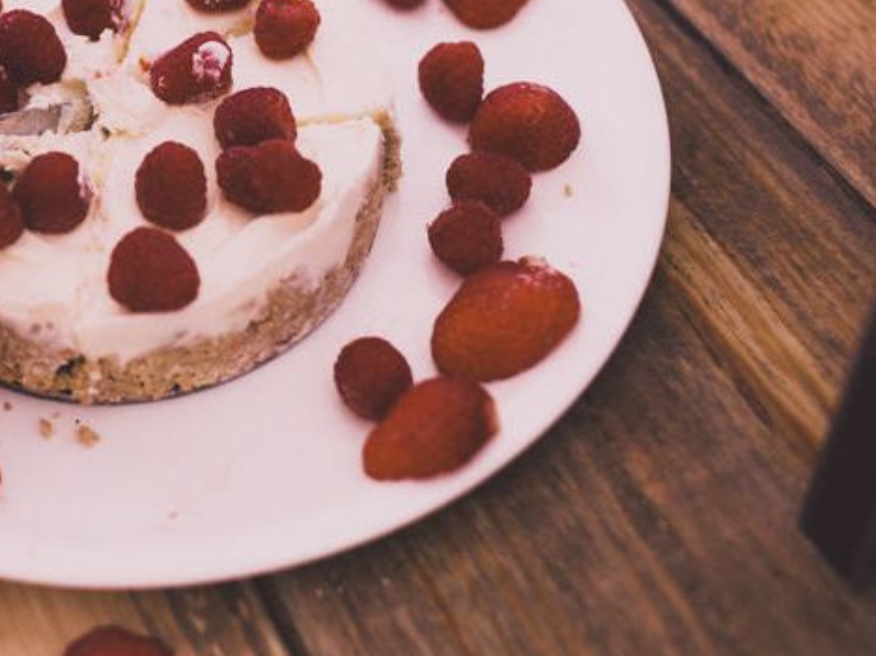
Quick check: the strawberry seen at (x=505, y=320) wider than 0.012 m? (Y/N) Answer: Y
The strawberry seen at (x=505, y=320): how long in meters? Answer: 0.043 m
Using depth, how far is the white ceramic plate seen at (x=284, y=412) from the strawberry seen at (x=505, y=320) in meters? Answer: 0.065 m
